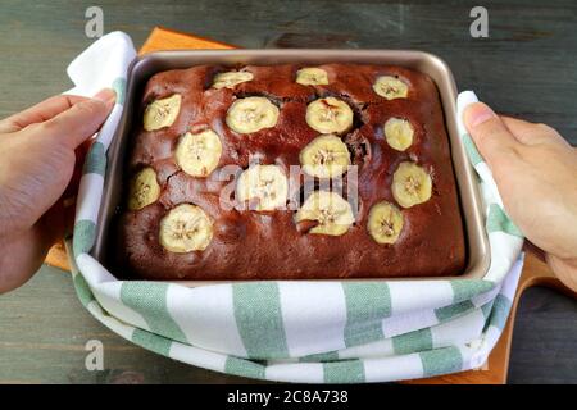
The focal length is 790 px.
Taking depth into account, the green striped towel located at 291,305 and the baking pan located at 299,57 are 19.9 cm apart.
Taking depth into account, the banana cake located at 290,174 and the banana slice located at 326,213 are 3.4 cm apart.
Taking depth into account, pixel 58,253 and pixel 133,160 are 9.9 cm apart.
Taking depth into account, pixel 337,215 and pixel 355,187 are 2.2 cm apart.
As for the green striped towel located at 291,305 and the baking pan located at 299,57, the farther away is the baking pan.
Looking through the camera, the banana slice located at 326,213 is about 49.8 cm away.
